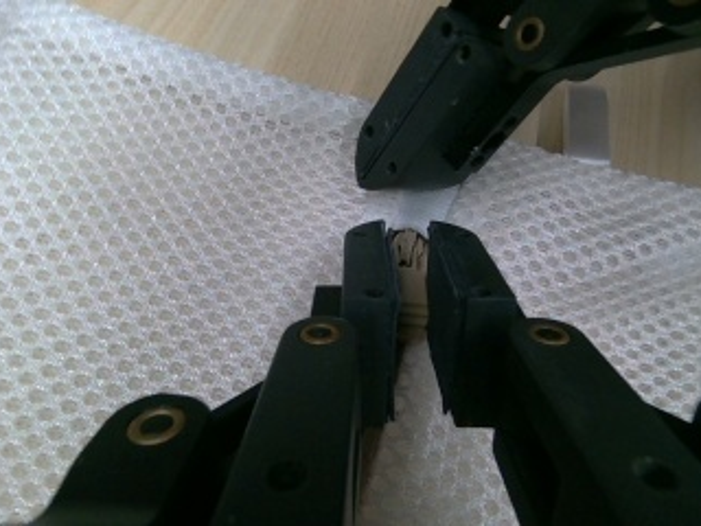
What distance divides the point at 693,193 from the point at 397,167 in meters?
0.077

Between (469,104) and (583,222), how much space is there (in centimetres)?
5.0

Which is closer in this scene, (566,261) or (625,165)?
(566,261)

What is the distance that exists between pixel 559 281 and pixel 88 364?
106 millimetres

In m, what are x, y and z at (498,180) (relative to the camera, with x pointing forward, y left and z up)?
(0.120, -0.038, 0.021)

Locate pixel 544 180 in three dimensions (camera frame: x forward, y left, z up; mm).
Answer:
(118, -49, 21)

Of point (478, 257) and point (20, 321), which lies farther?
point (20, 321)

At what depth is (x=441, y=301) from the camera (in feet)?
0.268

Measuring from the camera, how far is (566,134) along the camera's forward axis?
129 mm

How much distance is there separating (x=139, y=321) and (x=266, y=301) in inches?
1.07

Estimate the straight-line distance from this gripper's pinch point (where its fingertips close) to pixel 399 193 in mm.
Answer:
23

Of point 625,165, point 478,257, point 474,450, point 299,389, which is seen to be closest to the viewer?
point 299,389

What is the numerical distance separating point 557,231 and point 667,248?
27 mm

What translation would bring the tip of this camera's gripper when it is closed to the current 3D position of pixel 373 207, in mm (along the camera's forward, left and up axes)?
(3, 10, 20)

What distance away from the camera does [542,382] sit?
58mm

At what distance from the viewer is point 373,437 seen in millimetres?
99

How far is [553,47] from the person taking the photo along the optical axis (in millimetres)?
70

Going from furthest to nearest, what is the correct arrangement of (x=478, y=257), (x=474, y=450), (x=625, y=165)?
(x=625, y=165), (x=474, y=450), (x=478, y=257)

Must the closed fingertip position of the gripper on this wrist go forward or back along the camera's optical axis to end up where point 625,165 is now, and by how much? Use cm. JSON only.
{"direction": "forward", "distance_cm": 2.3}

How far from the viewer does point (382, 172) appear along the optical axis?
9.9cm

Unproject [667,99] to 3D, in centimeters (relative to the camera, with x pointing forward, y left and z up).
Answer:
(14.5, -10.1, 5.2)

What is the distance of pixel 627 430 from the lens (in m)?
0.051

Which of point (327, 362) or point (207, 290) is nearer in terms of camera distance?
point (327, 362)

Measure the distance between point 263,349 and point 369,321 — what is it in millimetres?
40

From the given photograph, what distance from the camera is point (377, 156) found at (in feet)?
0.323

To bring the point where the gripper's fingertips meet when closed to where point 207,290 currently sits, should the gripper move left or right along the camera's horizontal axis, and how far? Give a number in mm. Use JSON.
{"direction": "left", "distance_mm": 48}

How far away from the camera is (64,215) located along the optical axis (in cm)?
11.0
